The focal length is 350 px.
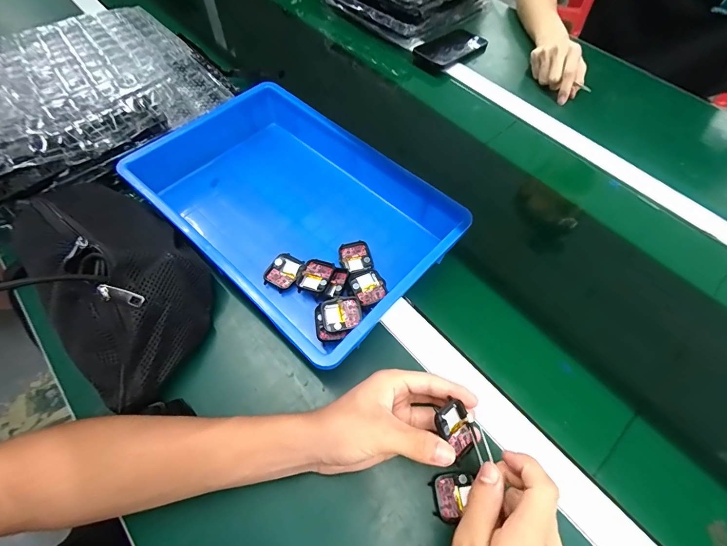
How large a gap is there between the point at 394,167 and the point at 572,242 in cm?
85.5

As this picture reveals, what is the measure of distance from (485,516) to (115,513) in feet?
0.959

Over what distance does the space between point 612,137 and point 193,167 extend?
2.406ft

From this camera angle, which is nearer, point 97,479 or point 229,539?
point 97,479

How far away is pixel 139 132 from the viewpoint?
44.2cm

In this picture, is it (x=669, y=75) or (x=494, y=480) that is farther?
(x=669, y=75)

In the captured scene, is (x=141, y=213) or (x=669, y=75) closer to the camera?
(x=141, y=213)

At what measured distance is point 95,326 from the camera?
1.022 ft

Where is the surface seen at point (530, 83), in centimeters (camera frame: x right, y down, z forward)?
(32.2, -36.6, 68.0)

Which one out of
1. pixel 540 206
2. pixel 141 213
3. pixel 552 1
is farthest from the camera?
pixel 540 206

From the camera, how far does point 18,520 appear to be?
26.0cm

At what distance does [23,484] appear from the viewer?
25.8cm

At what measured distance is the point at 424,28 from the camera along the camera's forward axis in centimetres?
69.1

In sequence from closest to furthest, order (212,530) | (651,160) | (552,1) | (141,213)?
(212,530) < (141,213) < (651,160) < (552,1)

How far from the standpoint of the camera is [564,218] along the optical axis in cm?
105.8

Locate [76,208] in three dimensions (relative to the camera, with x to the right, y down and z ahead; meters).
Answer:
(-0.331, -0.074, 0.406)

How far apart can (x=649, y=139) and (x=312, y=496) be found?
807 mm

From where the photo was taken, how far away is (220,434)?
0.950ft

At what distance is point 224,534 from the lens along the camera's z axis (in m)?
0.305

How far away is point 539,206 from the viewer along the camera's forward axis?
1.090 meters

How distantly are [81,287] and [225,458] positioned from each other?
0.623 feet

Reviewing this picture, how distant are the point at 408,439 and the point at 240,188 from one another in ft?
1.246

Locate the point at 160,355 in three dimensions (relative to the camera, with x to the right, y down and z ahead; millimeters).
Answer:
(-193, 78, 335)
